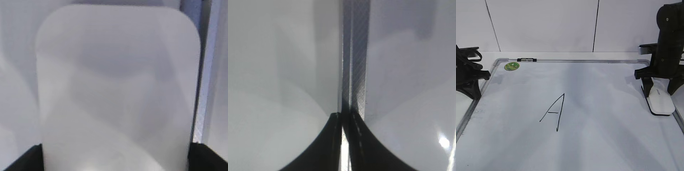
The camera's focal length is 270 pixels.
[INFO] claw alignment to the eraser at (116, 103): Left 0 millimeters, up 31 millimeters
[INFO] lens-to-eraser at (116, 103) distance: 102 millimeters
